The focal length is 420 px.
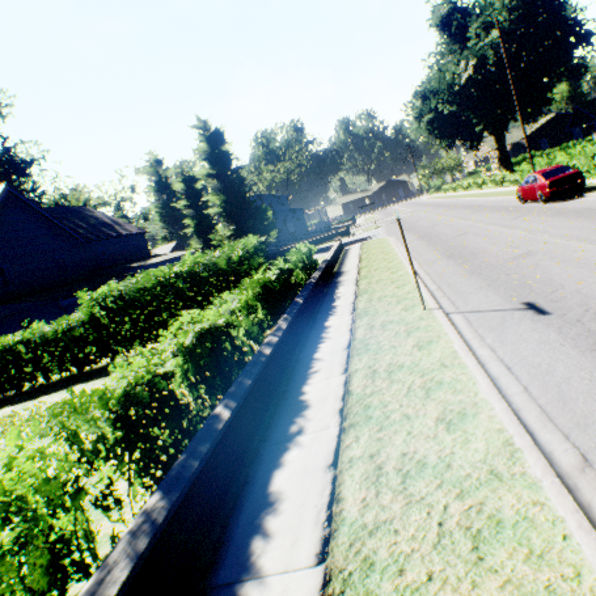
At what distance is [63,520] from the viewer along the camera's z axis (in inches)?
192

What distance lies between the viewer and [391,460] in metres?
4.70

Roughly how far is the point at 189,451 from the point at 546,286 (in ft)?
25.4

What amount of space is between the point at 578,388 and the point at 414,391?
2.06m

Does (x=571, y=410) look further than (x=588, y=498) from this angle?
Yes

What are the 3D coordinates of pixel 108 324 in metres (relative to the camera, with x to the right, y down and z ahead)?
(-6.90, 0.90, 16.10)

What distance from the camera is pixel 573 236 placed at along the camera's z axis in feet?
38.9

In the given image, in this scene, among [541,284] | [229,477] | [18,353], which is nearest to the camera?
[229,477]

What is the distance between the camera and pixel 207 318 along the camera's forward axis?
8.02 meters

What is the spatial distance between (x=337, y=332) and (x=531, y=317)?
442 centimetres

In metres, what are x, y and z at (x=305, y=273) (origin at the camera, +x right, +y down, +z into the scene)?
(0.39, -1.09, 17.49)

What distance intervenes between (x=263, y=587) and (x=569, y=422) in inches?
135

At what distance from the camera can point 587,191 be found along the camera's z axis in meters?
18.6

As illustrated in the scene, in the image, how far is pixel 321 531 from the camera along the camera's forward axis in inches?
161

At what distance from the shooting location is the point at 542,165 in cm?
2880

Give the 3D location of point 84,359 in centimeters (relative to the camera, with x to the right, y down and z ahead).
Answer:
(-782, 221, 1636)

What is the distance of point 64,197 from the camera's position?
43745 mm

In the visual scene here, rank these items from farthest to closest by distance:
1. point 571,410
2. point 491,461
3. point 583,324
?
point 583,324
point 571,410
point 491,461

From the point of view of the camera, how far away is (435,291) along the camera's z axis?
36.9 ft

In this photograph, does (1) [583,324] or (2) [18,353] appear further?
(2) [18,353]

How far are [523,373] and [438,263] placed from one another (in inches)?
374

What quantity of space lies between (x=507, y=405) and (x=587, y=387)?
1.00 metres

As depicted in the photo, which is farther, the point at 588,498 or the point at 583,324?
the point at 583,324
